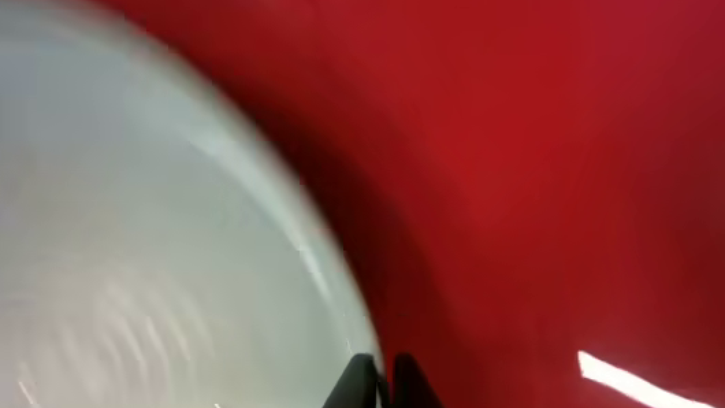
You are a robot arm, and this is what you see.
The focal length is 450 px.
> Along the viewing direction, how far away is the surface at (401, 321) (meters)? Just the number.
0.109
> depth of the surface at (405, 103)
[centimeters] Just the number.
8.9
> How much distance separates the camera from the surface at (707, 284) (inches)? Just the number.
3.4
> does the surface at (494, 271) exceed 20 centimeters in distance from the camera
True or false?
False
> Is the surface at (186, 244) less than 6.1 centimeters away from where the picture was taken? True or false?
False
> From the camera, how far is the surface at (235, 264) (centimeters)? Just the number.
11.7
